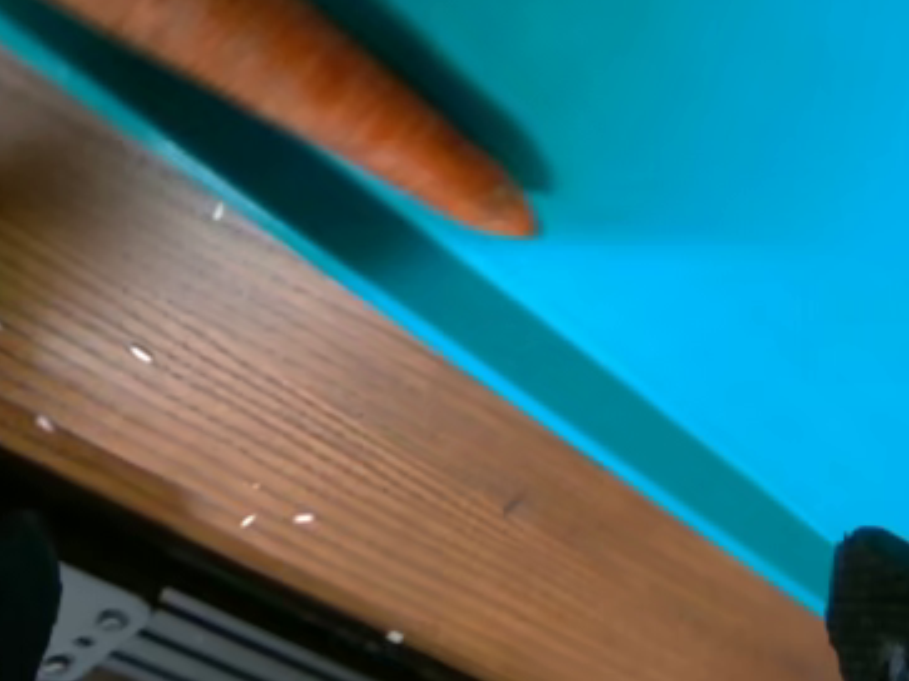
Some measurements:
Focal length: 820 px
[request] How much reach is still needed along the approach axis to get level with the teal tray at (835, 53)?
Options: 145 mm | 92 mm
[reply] 92 mm
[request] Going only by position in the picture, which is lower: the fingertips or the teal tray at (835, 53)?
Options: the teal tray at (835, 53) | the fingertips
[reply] the fingertips
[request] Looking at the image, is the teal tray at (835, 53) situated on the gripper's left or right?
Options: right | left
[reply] right
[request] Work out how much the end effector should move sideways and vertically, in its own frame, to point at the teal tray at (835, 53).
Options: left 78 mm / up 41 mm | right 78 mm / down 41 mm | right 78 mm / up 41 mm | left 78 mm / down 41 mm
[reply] right 78 mm / up 41 mm
